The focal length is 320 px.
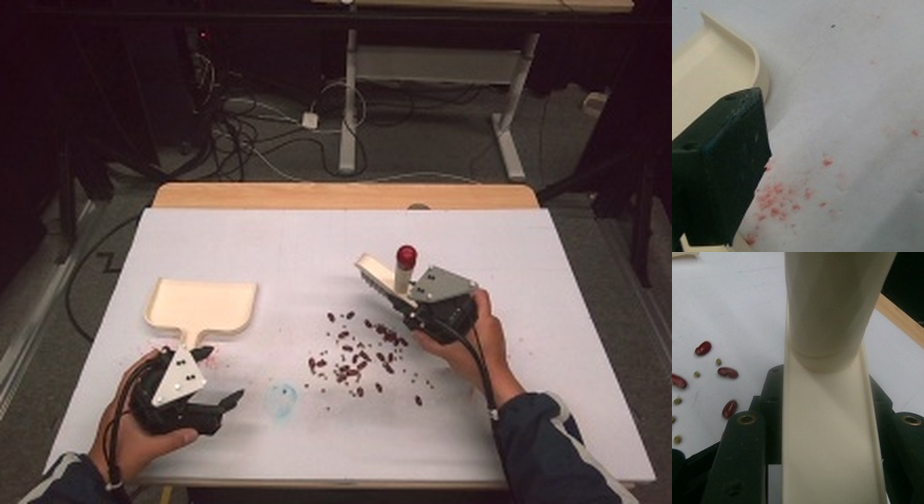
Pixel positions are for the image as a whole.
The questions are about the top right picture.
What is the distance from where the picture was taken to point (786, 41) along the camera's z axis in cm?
21.5

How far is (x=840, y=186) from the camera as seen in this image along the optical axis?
0.487ft

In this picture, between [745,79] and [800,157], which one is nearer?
[800,157]

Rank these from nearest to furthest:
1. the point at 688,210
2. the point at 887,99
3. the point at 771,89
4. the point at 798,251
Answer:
1. the point at 688,210
2. the point at 798,251
3. the point at 887,99
4. the point at 771,89

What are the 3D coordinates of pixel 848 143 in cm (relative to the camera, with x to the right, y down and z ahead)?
(2.6, 0.9, 15.8)

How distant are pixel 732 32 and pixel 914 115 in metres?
0.12

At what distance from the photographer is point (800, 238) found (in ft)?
0.47

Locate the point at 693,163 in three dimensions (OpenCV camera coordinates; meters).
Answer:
(-0.023, 0.009, 0.077)

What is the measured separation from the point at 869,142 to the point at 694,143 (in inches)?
3.74

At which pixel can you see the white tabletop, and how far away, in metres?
[860, 194], 0.143 metres

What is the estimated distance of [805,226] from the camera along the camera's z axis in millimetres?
146

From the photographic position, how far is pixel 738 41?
0.20 metres

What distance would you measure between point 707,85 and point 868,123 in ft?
0.36

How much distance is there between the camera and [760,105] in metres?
0.11

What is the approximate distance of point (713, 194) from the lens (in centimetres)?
7.9

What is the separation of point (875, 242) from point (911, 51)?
0.349 ft

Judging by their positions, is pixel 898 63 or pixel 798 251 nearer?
pixel 798 251

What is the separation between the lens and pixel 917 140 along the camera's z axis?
0.14 metres
